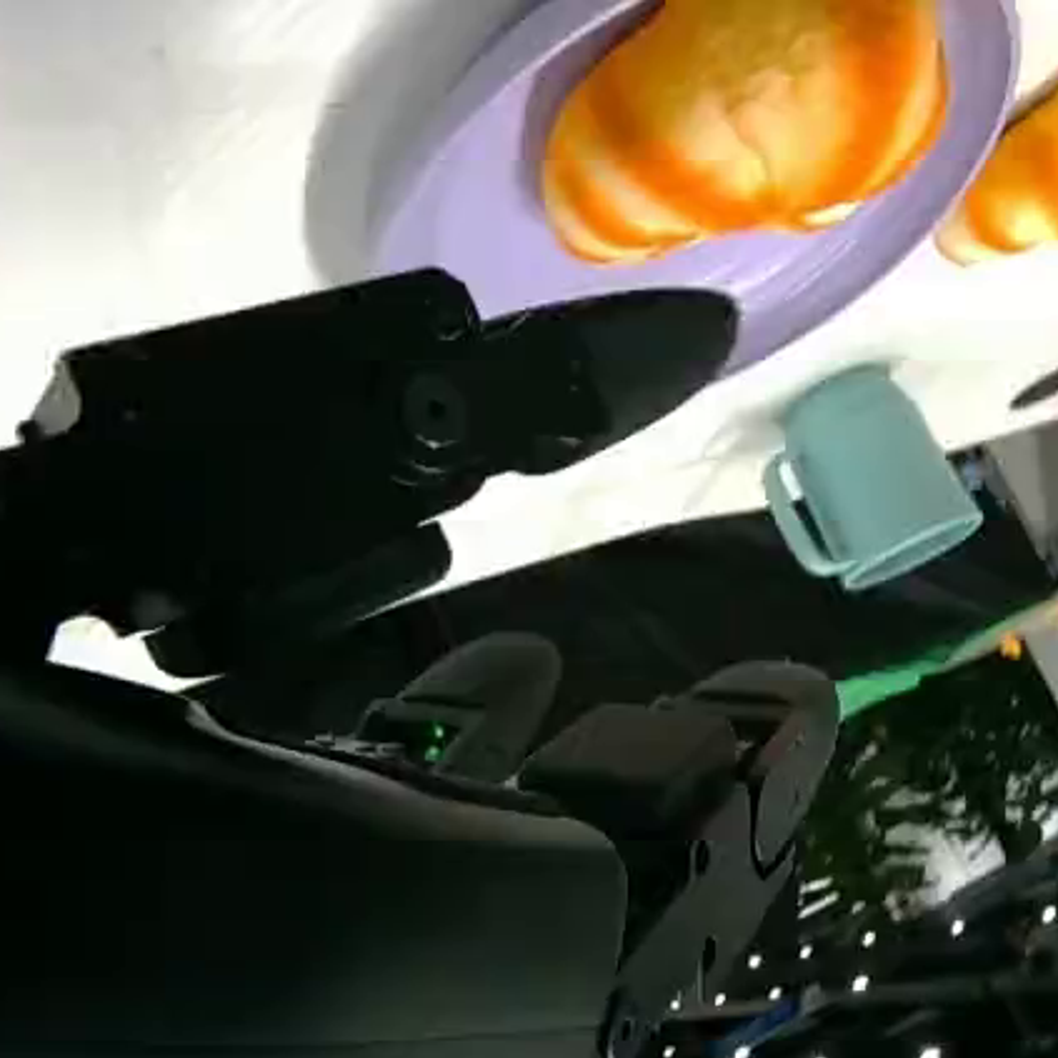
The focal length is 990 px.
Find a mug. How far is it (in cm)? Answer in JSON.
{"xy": [876, 481], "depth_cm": 47.9}
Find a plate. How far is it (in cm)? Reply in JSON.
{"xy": [458, 211], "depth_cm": 24.8}
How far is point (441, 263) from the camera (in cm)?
26.0
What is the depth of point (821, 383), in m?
0.497
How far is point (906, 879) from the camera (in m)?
4.319
